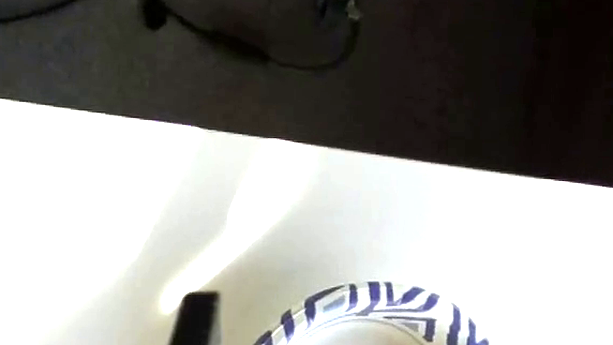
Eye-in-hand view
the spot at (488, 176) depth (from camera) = 430 mm
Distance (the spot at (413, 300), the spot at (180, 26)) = 798 mm
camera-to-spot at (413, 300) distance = 389 mm
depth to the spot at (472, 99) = 1191 mm
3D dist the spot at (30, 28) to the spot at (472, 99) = 636 mm
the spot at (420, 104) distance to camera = 1179 mm
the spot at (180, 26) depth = 1106 mm
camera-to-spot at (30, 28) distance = 1068 mm
